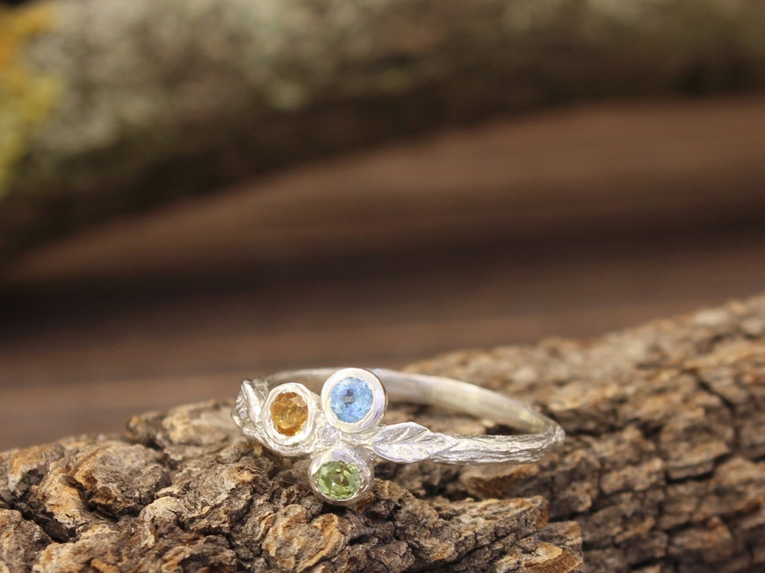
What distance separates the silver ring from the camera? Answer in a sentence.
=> From where the picture was taken, the silver ring is about 4.3in away.
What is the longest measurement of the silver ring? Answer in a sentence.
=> From one end to the other, the silver ring is roughly 0.8in.
